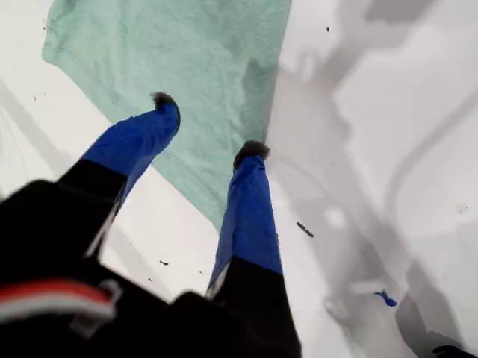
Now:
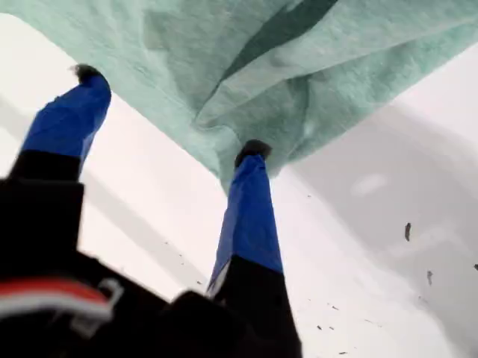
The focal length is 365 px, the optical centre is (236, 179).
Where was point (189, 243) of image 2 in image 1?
[143, 239]
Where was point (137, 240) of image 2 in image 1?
[110, 245]
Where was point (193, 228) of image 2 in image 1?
[147, 224]
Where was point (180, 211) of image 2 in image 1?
[139, 210]
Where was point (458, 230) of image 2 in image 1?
[284, 188]
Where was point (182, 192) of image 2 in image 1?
[141, 192]
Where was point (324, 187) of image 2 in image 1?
[215, 169]
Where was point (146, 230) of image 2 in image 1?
[116, 233]
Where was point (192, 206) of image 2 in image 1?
[146, 203]
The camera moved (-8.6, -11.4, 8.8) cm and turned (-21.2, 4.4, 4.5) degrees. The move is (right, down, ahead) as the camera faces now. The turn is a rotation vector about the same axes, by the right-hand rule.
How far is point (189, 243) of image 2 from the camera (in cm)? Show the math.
Same point in image 1: (143, 239)
Lens distortion: small
Corrected for the turn = (143, 239) rotated by (21.2, -4.4, -4.5) degrees = (111, 111)
Shift in y = 111 - 243 = -132 px
Pixels from centre = 111 - 179 = -68 px
Depth = (focal length * move down - pixels from centre * move ahead) / shift = (365 * (-11.4) - (-68) * 8.8) / (-132) = (-4161 - (-598.4)) / (-132) = -3562.6 / (-132) = 27.0 cm
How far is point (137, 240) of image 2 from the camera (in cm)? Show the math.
Same point in image 1: (110, 245)
Lens distortion: small
Corrected for the turn = (110, 245) rotated by (21.2, -4.4, -4.5) degrees = (78, 120)
Shift in y = 120 - 240 = -120 px
Pixels from centre = 120 - 179 = -59 px
Depth = (focal length * move down - pixels from centre * move ahead) / shift = (365 * (-11.4) - (-59) * 8.8) / (-120) = (-4161 - (-519.2)) / (-120) = -3641.8 / (-120) = 30.3 cm
